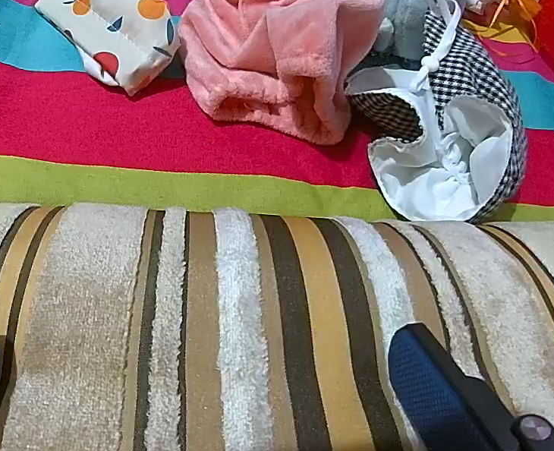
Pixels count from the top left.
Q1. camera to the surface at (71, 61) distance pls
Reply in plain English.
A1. The distance between the lens and the surface at (71, 61) is 243 mm.

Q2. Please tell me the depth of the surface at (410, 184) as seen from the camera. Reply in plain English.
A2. The surface at (410, 184) sits 227 mm from the camera.

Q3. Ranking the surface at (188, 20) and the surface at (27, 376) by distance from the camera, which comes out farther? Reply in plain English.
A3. Comparing how far the surface at (188, 20) and the surface at (27, 376) are from the camera, the farther is the surface at (188, 20).

